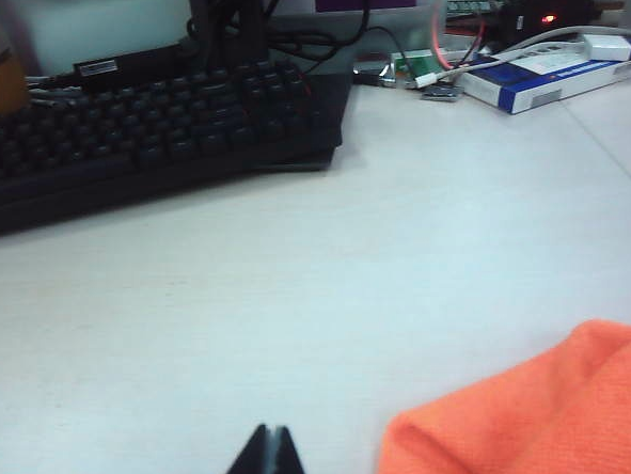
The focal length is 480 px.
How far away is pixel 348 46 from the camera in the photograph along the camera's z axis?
55.9 cm

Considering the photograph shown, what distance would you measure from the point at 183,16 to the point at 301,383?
48.3 cm

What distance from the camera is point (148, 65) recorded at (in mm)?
537

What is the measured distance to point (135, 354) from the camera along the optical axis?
0.887ft

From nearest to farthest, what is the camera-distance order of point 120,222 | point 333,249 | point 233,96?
point 333,249, point 120,222, point 233,96

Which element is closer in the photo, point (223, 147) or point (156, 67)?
point (223, 147)

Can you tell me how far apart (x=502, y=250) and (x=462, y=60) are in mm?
306

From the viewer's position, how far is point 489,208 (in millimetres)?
355

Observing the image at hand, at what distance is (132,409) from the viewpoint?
0.243 metres

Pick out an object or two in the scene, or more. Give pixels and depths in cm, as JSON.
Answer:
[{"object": "long black keyboard", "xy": [152, 125], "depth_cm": 40.9}, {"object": "rag", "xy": [535, 419], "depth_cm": 20.6}]

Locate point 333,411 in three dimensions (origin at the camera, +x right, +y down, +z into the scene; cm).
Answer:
(0.9, 8.4, 23.3)

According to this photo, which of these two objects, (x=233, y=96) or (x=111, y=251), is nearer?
(x=111, y=251)

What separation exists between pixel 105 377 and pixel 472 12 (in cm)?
54.2

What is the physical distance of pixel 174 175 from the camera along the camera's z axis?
38.0cm

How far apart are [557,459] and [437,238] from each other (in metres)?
0.184

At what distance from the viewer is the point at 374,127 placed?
47.6 cm

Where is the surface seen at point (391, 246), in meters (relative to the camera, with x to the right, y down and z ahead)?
(0.052, 0.006, 0.329)

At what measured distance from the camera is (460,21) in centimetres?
57.2
